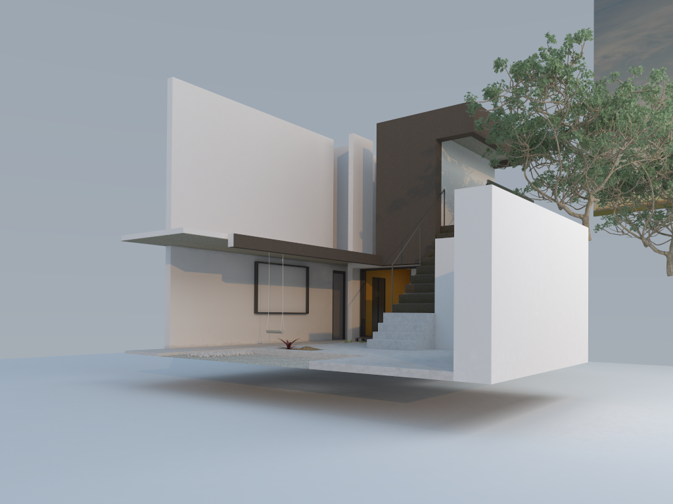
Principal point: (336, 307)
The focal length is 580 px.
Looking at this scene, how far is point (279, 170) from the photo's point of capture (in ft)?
49.2

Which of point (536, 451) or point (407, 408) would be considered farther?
point (407, 408)

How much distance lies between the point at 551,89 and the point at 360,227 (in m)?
6.63

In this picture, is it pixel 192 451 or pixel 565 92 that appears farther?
pixel 565 92

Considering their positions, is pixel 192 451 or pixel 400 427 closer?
pixel 192 451

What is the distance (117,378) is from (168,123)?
18.5ft

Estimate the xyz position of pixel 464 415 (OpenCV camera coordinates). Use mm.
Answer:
(1842, 1572, 8359)

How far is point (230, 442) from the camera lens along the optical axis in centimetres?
651

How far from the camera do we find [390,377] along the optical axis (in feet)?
43.6

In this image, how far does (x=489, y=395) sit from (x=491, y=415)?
2.18 metres

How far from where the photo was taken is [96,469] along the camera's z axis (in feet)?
17.6

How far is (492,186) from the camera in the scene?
6.86 metres

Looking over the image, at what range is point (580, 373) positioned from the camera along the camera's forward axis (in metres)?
14.7

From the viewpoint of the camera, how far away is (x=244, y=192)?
14.0 m

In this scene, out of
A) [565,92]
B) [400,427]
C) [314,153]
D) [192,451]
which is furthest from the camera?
[314,153]

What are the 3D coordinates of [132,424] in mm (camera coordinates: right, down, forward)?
(-2650, 1528, 7536)

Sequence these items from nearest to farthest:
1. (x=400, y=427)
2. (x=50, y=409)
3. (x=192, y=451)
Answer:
(x=192, y=451), (x=400, y=427), (x=50, y=409)

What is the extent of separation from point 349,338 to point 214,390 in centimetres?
589

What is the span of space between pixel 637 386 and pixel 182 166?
10692 millimetres

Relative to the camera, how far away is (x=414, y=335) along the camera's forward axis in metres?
11.4

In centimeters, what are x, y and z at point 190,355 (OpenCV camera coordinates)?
(-276, 92, 1094)

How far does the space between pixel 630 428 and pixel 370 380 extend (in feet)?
19.9

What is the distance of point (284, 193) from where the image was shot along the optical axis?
1515 centimetres
